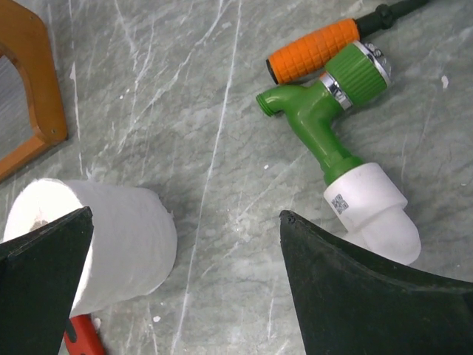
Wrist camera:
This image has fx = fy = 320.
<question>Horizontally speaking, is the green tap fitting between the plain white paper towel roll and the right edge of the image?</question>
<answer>Yes.</answer>
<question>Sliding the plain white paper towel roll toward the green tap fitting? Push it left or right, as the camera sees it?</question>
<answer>Right.</answer>
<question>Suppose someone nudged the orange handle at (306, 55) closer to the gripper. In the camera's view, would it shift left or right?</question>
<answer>Left.</answer>
